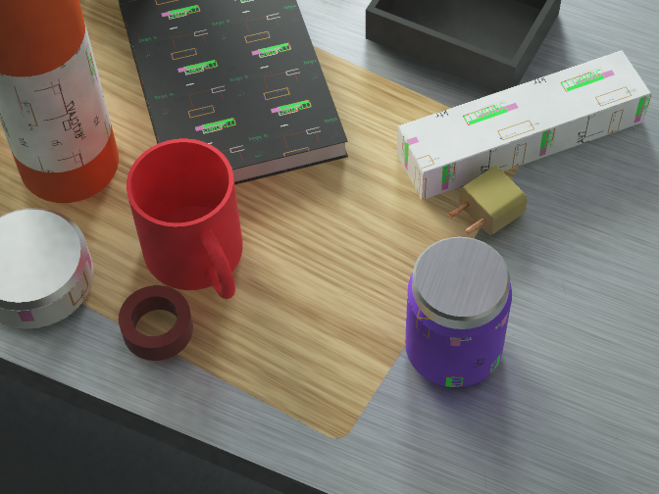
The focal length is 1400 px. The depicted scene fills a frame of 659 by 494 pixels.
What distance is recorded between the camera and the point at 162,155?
0.987m

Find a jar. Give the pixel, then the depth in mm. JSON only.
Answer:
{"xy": [457, 312], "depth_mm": 888}

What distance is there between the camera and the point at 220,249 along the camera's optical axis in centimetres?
94.6

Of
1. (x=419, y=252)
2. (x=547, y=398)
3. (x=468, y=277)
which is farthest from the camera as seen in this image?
(x=419, y=252)

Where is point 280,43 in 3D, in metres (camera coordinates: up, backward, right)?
(0.161, -1.109, -0.038)

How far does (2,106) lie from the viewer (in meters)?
0.970

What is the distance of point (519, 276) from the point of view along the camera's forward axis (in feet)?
3.327

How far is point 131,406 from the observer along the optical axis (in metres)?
0.967

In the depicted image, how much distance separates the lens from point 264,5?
3.708ft

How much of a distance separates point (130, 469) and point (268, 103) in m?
0.824

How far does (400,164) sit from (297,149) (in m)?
0.081

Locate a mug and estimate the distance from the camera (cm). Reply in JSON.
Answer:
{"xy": [185, 196], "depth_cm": 103.7}

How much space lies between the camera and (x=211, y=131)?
1.064 m

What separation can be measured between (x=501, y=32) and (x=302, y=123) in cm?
19.1

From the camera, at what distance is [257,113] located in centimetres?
107.2

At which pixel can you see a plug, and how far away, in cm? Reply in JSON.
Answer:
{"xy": [491, 201], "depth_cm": 101.8}

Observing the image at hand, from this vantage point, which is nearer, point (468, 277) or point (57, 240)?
point (468, 277)

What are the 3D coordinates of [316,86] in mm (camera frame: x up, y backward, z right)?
(124, -1085, -10)

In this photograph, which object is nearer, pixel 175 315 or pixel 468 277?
pixel 468 277

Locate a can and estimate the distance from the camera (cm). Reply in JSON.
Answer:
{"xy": [30, 268], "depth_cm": 98.7}

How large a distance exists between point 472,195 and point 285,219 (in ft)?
0.460
